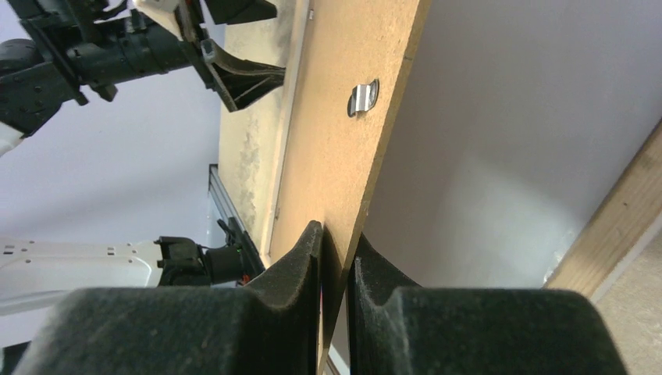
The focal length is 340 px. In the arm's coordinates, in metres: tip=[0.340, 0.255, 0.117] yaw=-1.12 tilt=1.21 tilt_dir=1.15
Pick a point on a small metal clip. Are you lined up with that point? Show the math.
Small metal clip: pixel (361, 101)
Where the gripper would land if lowered vertically: (482, 209)
Error right in the image ~ 0.046 m (measured in the arm's xy plane; from this camera angle, the point appears left of the landing spot)
Error up in the image ~ 0.047 m
Image right, in the arm's axes = (cos(yaw), sin(yaw)) = (cos(-1.12), sin(-1.12)) = (0.436, -0.900)
Image up, in the arm's axes = (-sin(yaw), cos(yaw)) = (0.900, 0.436)
Move = error right * image right + error up * image up = 0.046 * (0.436, -0.900) + 0.047 * (0.900, 0.436) = (0.062, -0.021) m
Target = tip + move = (0.340, 0.255) + (0.062, -0.021) = (0.402, 0.234) m
Length of the move = sqrt(0.062**2 + (-0.021)**2) = 0.065 m
Lined up (within 0.02 m)? 0.065 >= 0.02, so no
